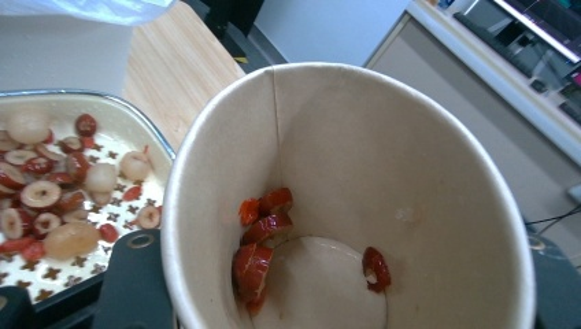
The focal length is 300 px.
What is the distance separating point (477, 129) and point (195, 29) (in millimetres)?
1157

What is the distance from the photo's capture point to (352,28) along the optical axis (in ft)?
4.693

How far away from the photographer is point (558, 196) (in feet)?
3.583

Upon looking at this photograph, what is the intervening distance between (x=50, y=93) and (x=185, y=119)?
0.705 feet

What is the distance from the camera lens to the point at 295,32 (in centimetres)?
165.8

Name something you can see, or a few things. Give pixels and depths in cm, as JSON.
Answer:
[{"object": "cup", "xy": [356, 178], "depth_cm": 11.1}]

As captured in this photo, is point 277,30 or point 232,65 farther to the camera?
point 277,30

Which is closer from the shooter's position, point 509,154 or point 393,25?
point 509,154

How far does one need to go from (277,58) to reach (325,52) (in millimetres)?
346

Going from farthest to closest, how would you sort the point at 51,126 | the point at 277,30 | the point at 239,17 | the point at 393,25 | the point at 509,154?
the point at 277,30, the point at 239,17, the point at 393,25, the point at 509,154, the point at 51,126

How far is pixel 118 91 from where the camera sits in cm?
34.1

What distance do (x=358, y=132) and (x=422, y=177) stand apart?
0.080 feet

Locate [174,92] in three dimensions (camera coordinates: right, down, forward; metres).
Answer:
(-0.165, -0.105, 0.428)

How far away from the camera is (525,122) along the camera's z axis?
43.00 inches

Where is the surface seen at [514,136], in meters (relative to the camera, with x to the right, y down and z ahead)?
(0.863, -0.110, 1.129)

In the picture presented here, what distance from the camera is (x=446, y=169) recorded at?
79mm

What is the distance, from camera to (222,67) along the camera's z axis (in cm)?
52.0

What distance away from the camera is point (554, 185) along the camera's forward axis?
1.091 metres
